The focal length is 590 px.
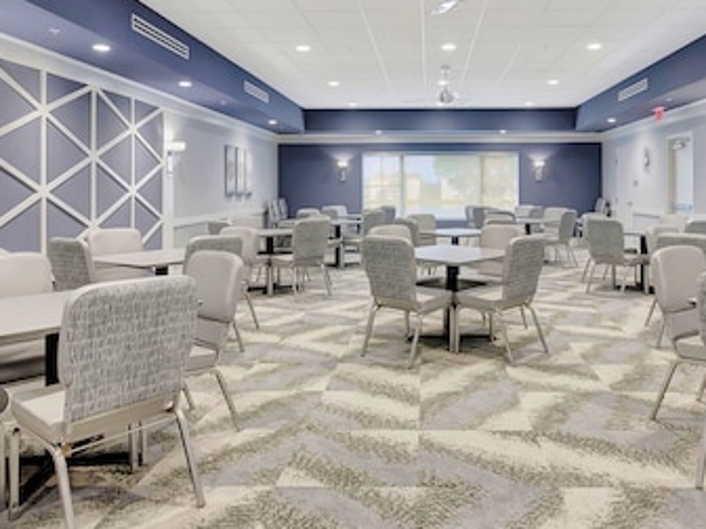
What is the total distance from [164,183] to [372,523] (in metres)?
6.71

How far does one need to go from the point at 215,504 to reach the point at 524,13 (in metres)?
4.65

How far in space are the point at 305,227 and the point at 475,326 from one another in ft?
7.37

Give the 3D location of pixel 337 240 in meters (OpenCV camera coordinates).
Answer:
(-0.21, -0.42, 9.35)

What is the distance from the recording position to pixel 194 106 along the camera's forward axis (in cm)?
873

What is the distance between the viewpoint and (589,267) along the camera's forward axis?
24.6 ft

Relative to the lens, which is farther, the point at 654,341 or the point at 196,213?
the point at 196,213

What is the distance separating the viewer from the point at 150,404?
96.1 inches

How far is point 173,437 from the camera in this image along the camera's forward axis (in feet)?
11.0

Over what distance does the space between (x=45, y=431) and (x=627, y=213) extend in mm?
10920

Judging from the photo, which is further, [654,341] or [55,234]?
[55,234]

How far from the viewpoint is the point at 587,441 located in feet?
9.90

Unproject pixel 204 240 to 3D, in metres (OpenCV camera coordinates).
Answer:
(-1.15, -0.22, 4.86)

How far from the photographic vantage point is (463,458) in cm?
291

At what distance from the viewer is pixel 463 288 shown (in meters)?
5.03

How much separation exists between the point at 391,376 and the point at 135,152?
497cm

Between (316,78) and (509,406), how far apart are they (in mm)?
6399

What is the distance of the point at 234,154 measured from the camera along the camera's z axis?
10.6 metres

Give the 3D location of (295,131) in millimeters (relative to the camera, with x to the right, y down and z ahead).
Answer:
(-1141, -2770, 11974)

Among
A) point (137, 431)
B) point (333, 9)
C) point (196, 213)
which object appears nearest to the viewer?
point (137, 431)

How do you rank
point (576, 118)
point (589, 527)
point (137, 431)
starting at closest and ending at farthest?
point (589, 527) → point (137, 431) → point (576, 118)

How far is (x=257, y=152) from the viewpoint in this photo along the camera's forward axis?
39.3 ft

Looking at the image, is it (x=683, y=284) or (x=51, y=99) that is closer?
(x=683, y=284)
